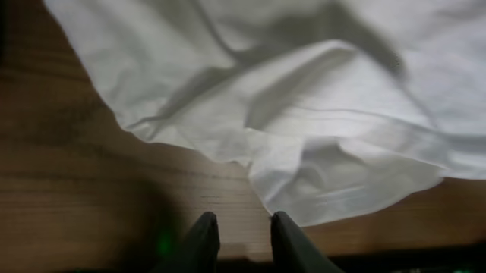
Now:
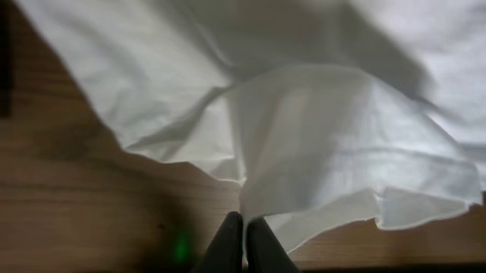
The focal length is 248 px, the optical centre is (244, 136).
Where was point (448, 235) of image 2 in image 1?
[414, 221]
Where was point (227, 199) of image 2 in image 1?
[217, 188]
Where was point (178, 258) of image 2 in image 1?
[163, 252]
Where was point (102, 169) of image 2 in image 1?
[90, 155]
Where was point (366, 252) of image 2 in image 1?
[344, 240]
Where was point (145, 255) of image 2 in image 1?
[128, 250]
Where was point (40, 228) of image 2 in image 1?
[14, 222]
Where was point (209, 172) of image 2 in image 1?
[201, 158]
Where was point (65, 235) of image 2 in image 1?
[42, 229]
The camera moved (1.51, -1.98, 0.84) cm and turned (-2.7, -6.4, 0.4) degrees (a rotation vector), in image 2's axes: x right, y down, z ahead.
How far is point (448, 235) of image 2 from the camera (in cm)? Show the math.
In image 1: (414, 221)
Lens distortion: small
Corrected for the turn = (414, 221) rotated by (2.7, 6.4, -0.4) degrees = (456, 214)
Parallax in y = 214 - 235 = -21 px
Pixels from centre = 214 - 136 = 78 px
Depth = (focal length × move down - pixels from centre × move ahead) / parallax = (248 × (-1.98) - 78 × 0.84) / (-21) = (-491.04 - 65.52) / (-21) = -556.56 / (-21) = 26.5 cm
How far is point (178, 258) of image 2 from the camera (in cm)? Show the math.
In image 1: (163, 252)
Lens distortion: small
Corrected for the turn = (163, 252) rotated by (2.7, 6.4, -0.4) degrees = (195, 235)
Parallax in y = 235 - 258 = -23 px
Pixels from centre = 235 - 136 = 99 px
Depth = (focal length × move down - pixels from centre × move ahead) / parallax = (248 × (-1.98) - 99 × 0.84) / (-23) = (-491.04 - 83.16) / (-23) = -574.2 / (-23) = 25.0 cm
